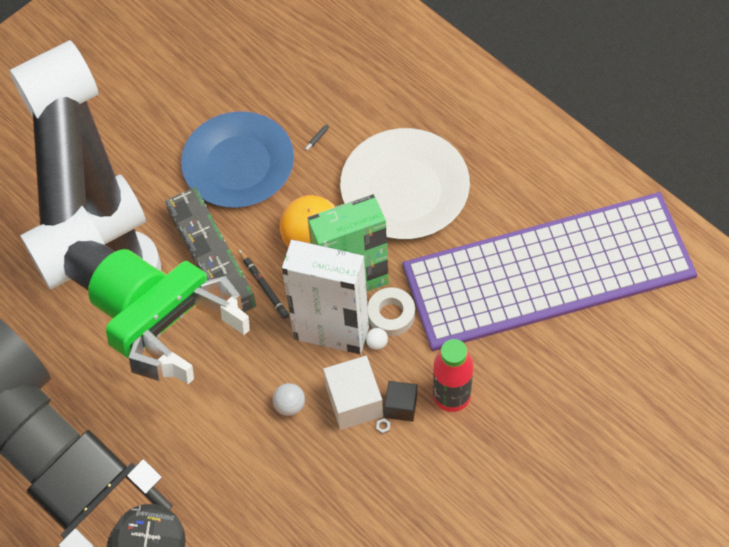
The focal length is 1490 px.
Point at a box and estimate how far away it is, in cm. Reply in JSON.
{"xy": [326, 296], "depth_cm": 177.7}
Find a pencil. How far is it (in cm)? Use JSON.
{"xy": [265, 285], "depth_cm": 194.0}
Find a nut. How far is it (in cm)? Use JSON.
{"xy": [381, 422], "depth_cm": 185.1}
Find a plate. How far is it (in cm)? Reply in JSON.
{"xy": [408, 180], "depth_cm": 201.4}
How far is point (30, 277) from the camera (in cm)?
196.9
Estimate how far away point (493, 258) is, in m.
1.940
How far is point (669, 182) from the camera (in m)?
2.762
